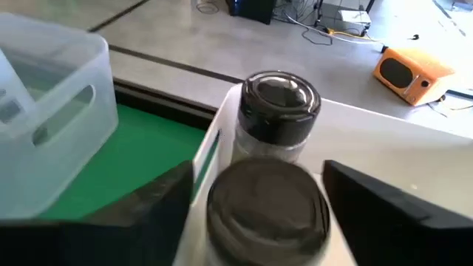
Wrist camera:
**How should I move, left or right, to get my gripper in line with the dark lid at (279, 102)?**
Right.

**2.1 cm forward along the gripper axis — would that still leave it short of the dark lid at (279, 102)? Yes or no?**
Yes.

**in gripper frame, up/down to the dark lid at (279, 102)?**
2 cm up.

